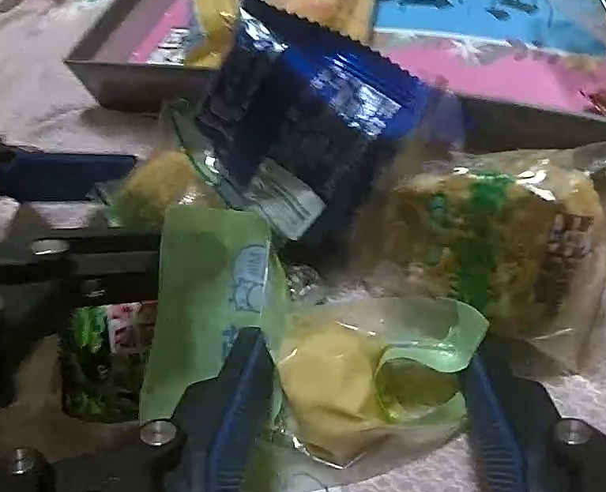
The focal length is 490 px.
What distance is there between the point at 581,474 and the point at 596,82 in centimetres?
13.5

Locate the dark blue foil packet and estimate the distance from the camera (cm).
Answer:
[309,128], 12.0 cm

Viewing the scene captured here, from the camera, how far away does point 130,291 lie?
115mm

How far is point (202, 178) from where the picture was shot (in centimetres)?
13.1

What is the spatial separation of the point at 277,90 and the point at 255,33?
1.7cm

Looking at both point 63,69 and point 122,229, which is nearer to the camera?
point 122,229

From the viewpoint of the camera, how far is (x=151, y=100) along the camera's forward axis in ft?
0.637

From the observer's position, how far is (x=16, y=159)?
14.9 cm

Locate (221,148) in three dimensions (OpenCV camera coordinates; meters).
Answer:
(-0.023, -0.027, 0.134)

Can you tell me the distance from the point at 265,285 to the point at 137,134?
12.2 centimetres

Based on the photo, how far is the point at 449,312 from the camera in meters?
0.110

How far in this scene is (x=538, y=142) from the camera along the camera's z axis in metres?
0.116

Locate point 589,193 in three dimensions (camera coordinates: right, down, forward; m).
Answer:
(0.061, -0.011, 0.090)

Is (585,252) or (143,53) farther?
(143,53)

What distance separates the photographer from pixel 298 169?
0.127 meters

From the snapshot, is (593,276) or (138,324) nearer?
(593,276)

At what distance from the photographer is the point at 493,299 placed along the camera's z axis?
10.4 cm

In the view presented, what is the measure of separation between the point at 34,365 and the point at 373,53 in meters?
0.169
